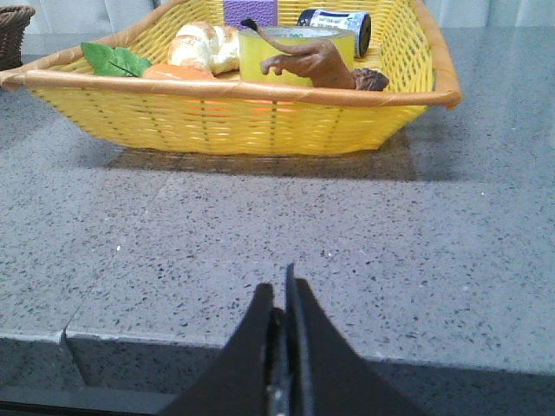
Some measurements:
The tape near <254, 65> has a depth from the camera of 36.7 centimetres.
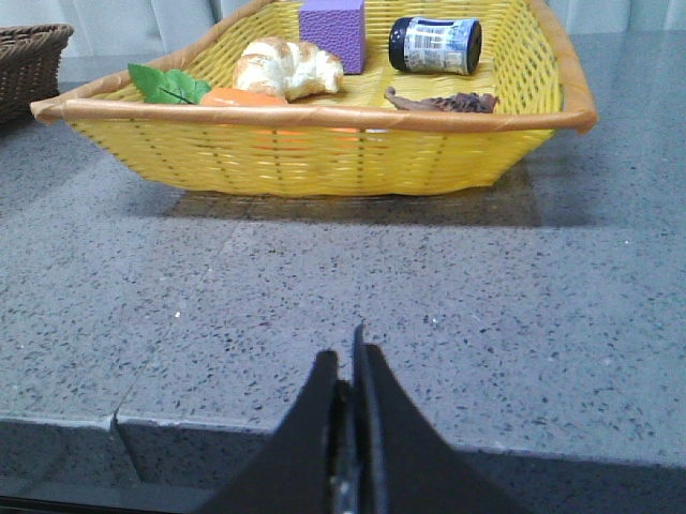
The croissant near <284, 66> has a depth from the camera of 45.7 centimetres.
